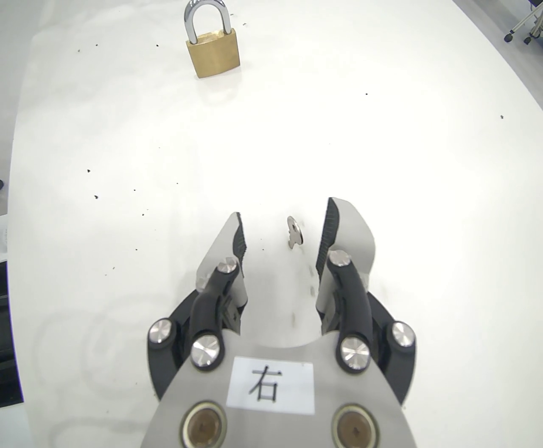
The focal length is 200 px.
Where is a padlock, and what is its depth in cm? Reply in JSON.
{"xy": [214, 51], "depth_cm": 17.8}
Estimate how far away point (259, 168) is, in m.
0.170
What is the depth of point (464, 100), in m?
0.205
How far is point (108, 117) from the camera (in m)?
0.180
